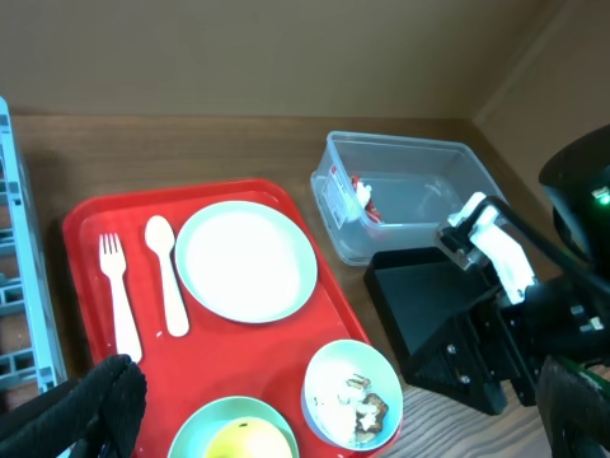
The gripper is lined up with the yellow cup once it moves 8 centimetres to the left and 25 centimetres down.
